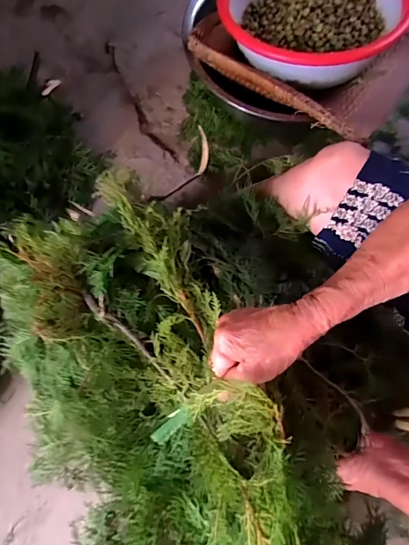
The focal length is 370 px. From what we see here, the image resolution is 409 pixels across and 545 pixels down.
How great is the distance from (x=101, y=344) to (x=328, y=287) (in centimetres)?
23.9

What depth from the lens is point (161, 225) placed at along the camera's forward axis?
42.6cm

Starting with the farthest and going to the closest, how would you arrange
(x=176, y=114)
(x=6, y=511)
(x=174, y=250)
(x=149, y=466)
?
(x=176, y=114) > (x=6, y=511) > (x=174, y=250) > (x=149, y=466)

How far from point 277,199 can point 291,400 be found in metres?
0.279

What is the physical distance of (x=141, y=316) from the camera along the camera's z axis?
16.33 inches

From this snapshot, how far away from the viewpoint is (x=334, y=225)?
1.569 feet

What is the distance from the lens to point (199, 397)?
0.333 m

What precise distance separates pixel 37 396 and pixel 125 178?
1.227ft

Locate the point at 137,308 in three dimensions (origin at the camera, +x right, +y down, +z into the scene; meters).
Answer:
(-0.075, 0.035, 0.412)

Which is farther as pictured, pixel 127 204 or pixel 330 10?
pixel 330 10

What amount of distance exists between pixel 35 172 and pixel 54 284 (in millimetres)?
508

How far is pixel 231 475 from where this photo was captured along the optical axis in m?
0.335

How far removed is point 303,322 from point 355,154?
247 millimetres

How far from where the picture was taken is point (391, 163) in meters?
0.458

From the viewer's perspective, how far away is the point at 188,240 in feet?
1.491

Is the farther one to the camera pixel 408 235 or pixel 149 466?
pixel 149 466

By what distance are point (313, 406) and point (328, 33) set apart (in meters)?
0.678

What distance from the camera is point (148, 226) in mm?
424

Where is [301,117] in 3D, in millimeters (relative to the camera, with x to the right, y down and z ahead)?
(182, -299, 677)

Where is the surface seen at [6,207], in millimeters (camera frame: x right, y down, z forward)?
(-423, -147, 780)

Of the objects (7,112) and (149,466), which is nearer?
(149,466)

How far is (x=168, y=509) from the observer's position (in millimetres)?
357

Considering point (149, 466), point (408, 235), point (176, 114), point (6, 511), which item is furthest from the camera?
point (176, 114)
